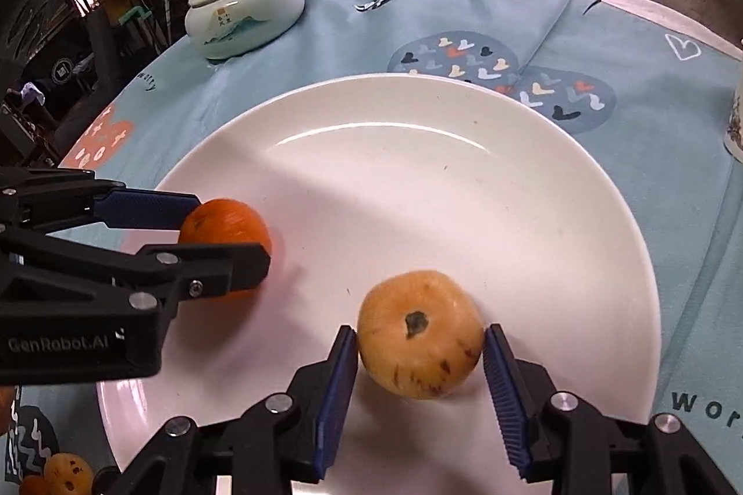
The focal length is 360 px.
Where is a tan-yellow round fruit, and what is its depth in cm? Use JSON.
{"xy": [422, 336], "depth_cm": 10.9}
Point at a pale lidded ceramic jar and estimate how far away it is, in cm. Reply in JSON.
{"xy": [245, 7], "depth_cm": 25.6}
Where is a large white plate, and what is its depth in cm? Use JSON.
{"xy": [428, 127], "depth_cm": 18.6}
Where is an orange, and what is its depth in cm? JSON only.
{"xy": [230, 223], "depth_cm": 13.5}
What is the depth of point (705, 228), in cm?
15.4
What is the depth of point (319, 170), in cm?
18.9
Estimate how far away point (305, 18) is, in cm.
31.1
